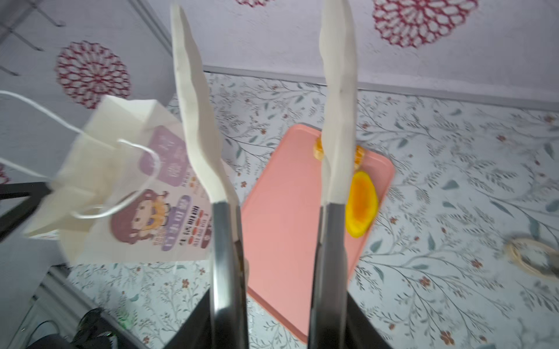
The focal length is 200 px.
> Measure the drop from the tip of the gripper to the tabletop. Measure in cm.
34.2
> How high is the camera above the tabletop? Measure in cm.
44.5
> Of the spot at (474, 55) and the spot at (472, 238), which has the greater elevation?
spot at (474, 55)
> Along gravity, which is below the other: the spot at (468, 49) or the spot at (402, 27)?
spot at (468, 49)
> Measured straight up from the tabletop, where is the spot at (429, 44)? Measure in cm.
8.8
